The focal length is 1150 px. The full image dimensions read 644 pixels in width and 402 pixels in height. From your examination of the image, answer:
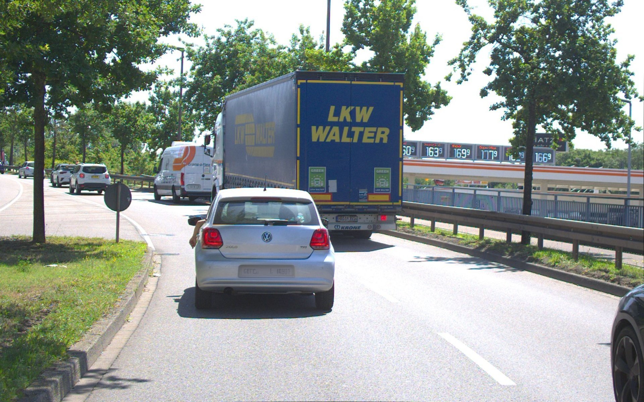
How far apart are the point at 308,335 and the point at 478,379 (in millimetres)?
2960

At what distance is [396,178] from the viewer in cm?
2659

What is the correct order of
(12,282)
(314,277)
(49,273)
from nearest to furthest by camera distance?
1. (314,277)
2. (12,282)
3. (49,273)

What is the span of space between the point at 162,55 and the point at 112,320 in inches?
508

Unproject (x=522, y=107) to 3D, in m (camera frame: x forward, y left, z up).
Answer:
(24.06, -4.23, 1.87)

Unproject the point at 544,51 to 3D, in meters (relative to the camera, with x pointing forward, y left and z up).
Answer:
(24.75, -4.84, 3.12)

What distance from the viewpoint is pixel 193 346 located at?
10.8 m

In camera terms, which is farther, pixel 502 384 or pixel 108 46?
pixel 108 46

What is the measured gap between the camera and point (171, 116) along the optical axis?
7253 cm

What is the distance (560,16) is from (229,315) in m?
13.1

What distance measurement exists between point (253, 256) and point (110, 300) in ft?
5.43

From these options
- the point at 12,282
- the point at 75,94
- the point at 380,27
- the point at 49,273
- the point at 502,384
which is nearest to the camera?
the point at 502,384

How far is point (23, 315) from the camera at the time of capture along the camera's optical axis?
37.5 feet

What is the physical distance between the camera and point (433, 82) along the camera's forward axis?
35.9m

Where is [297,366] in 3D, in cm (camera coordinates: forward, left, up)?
(972, 19, -143)

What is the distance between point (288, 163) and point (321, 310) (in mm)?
14978

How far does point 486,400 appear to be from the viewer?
26.9 ft

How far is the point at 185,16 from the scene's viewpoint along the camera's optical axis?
2350cm

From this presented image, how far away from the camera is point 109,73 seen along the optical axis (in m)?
23.6

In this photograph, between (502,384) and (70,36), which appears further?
(70,36)

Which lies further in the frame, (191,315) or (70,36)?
(70,36)

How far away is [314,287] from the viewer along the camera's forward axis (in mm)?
12984

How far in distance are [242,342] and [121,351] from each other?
1.32 m
